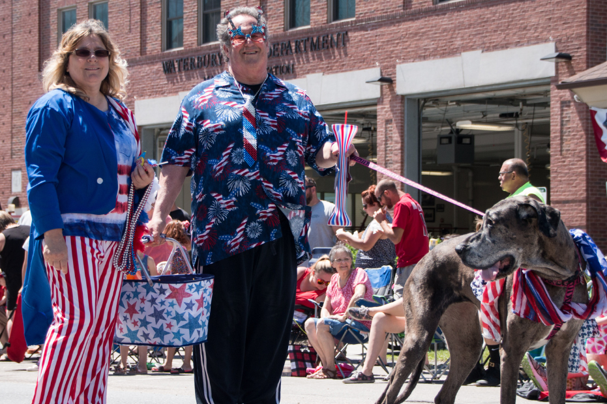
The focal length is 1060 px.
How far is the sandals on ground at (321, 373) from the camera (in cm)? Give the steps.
Edge pixels: (306, 375), (337, 375)
Actual span ≈ 32.2 cm
Apparent span = 337 - 306 = 31 px
Distance = focal length × actual span / apparent span = 1060 × 32.2 / 31 = 1101.0 cm
